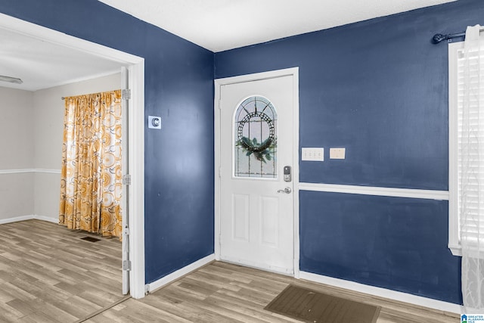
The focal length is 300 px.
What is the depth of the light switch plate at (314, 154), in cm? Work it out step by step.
Opposite edges: (301, 154), (324, 154)
Actual span ≈ 23.3 cm
Span in pixels = 324 − 301 = 23 px
Depth = focal length × actual span / span in pixels = 300 × 23.3 / 23 = 303.9 cm
